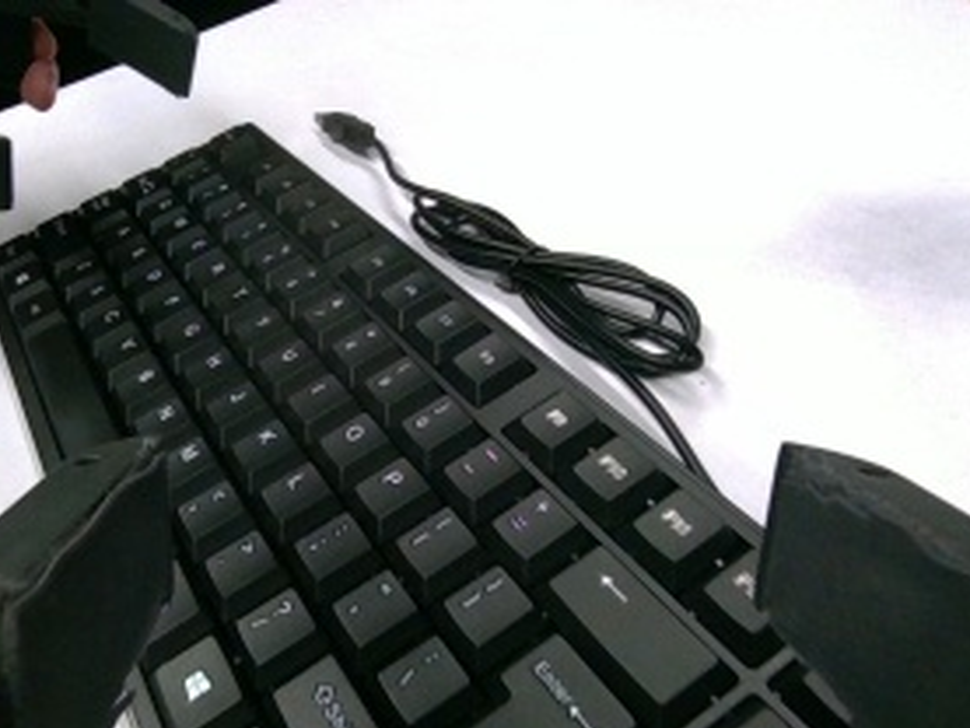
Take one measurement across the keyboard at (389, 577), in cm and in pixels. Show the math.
Physical size: about 12.8 cm
Edge pixels: (131, 712), (649, 442)
Apparent size = sqrt((649 - 131)^2 + (712 - 442)^2) = 584 px
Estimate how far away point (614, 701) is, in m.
0.14
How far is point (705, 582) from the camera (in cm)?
14.8
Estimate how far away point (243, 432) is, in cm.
20.2
